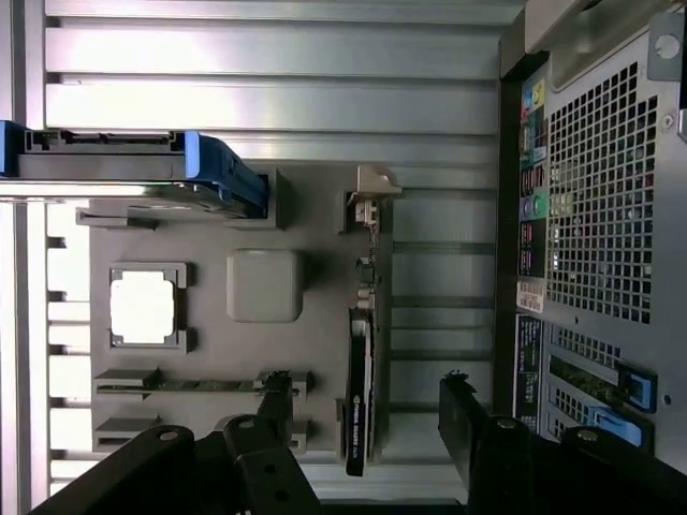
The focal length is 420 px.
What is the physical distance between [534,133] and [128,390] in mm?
314

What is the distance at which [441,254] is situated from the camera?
309 mm

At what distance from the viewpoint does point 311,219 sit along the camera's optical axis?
30.5 centimetres

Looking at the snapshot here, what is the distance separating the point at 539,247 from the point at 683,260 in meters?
0.111

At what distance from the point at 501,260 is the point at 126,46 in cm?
31.2

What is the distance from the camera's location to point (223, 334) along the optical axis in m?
0.306

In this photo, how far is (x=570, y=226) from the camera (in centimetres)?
22.8

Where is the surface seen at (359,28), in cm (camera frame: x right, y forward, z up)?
(1.2, 30.3, 17.0)

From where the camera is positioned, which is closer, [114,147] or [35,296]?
[114,147]

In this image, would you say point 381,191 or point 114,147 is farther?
point 381,191

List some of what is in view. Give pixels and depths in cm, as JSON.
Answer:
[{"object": "gpu", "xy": [361, 377], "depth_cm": 23.1}]

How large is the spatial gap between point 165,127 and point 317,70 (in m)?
0.118

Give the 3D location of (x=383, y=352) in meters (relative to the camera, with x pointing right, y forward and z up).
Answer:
(0.030, 0.309, -0.065)

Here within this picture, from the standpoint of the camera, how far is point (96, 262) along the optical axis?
11.97 inches

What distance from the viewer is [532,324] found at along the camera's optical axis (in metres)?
0.295

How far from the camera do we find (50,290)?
1.028 ft

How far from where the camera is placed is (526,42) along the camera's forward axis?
0.822 ft

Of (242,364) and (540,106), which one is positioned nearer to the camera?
(540,106)
